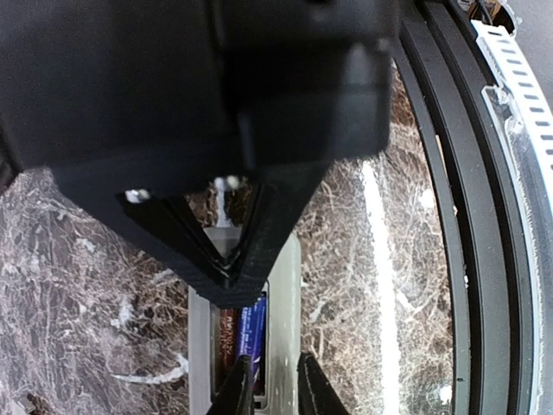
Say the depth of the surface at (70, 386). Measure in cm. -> 12.9
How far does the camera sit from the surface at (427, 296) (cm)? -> 12.8
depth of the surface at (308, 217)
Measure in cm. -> 14.3
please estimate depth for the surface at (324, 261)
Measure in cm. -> 13.7
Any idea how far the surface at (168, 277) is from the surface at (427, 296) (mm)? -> 130
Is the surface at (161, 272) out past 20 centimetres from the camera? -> no
